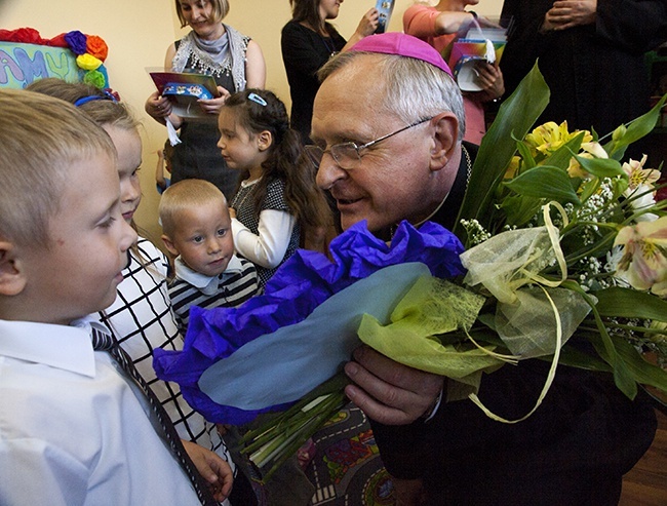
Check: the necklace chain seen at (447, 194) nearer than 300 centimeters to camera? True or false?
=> True
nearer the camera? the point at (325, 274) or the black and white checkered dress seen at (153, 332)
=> The point at (325, 274) sits closer.
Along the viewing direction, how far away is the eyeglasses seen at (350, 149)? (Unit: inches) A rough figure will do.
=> It's about 41 inches away.
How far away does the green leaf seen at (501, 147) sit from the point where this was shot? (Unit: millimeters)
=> It's roughly 923 millimeters from the lens.
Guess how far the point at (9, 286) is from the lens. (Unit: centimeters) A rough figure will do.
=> Its depth is about 79 centimeters.
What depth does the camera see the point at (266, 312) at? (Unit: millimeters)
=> Estimated at 789 millimeters.
